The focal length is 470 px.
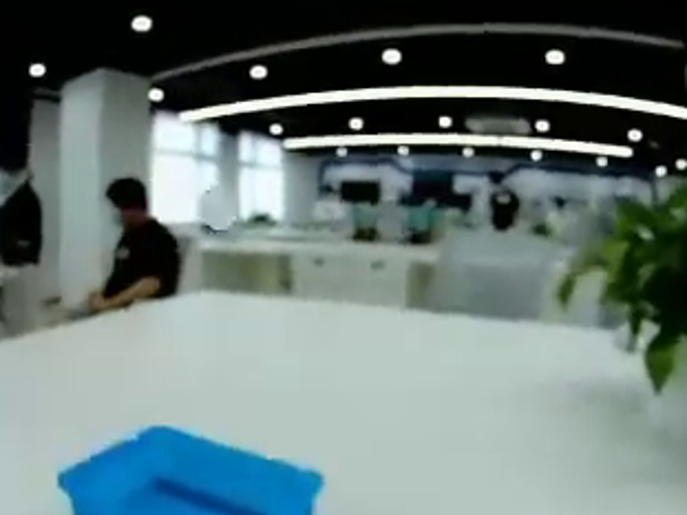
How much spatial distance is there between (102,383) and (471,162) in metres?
4.763

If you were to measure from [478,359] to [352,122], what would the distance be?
4.580 meters

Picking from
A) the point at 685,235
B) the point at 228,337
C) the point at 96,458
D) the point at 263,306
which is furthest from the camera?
the point at 263,306

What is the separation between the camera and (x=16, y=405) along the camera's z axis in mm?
440

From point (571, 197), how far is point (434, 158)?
5.057ft

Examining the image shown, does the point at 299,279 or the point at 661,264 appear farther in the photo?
the point at 299,279

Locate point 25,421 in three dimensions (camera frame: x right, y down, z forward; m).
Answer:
(-0.351, 0.174, 0.408)

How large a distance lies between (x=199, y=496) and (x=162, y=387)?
253mm

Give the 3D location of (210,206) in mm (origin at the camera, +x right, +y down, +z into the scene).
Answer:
(-1394, -553, 4814)

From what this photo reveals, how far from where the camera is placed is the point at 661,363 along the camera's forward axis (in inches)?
17.04

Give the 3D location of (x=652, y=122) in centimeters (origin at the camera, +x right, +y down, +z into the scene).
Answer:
(338.5, -155.2, 418.2)

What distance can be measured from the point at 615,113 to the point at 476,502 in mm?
5191

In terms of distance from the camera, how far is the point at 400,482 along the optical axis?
380 millimetres

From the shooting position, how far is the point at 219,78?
15.217 feet

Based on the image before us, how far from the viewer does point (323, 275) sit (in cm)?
290.9

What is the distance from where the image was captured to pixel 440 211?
4845 mm

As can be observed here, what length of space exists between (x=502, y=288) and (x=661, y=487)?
49.93 inches

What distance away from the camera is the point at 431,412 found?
1.761 ft

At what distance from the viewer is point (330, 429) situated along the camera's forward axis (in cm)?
47.9

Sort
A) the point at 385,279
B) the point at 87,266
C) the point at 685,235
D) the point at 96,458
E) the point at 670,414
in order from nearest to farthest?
1. the point at 96,458
2. the point at 685,235
3. the point at 670,414
4. the point at 385,279
5. the point at 87,266

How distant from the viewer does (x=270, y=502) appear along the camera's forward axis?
0.316 meters

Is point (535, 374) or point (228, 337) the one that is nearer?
point (535, 374)

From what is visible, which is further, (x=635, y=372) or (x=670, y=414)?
(x=635, y=372)
